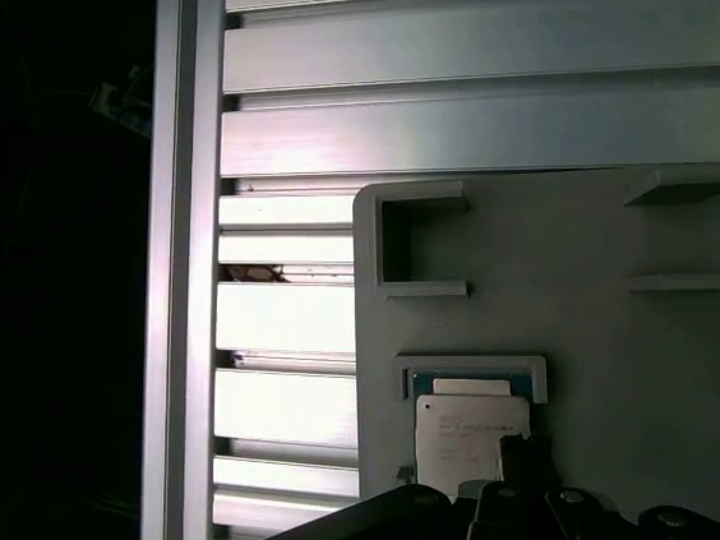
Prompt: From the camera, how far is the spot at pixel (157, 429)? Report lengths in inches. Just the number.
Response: 9

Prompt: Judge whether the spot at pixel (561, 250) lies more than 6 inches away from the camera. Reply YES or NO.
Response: YES

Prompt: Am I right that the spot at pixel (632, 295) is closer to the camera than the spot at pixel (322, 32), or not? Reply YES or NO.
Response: YES

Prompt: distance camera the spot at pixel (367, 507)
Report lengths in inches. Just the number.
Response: 4

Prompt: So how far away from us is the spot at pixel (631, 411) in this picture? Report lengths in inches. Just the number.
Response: 7

